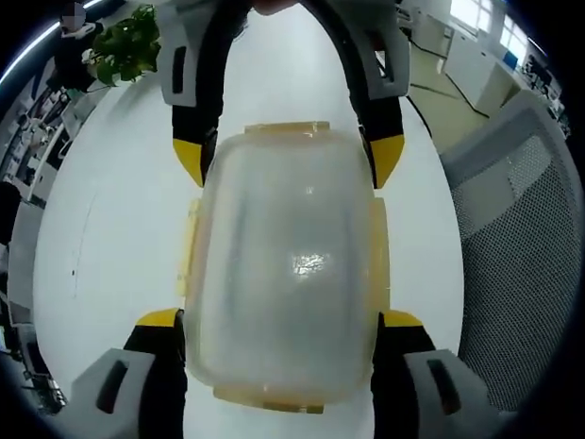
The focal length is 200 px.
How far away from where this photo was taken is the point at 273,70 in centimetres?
28.9

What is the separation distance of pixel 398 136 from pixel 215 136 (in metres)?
0.111

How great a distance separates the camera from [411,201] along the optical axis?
0.180m

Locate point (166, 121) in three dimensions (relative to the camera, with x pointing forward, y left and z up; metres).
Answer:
(0.275, 0.226, 0.177)

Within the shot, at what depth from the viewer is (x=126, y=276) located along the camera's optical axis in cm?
18.3

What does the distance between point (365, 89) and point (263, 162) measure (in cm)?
10.4

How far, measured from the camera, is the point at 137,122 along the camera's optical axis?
302 millimetres

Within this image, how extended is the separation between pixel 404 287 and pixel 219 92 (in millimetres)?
205

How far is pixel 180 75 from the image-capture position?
0.236 ft

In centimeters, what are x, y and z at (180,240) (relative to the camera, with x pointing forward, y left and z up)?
(19.1, 12.1, -2.3)

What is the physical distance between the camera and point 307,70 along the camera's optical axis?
279 mm

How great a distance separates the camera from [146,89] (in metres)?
0.373

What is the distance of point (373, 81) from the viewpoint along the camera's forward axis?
0.070m

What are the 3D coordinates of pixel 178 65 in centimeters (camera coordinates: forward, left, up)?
(6.6, 5.7, 7.9)

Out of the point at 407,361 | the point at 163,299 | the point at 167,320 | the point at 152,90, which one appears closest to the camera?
the point at 407,361

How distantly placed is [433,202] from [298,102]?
216 millimetres

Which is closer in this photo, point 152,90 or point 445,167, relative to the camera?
point 445,167

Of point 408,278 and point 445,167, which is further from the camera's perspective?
point 445,167

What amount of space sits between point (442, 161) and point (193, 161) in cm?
27.4

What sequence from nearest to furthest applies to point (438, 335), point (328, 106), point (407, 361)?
point (407, 361) → point (438, 335) → point (328, 106)

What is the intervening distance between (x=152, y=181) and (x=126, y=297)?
163 millimetres

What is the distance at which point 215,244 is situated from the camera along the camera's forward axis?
143 millimetres

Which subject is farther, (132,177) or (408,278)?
(132,177)
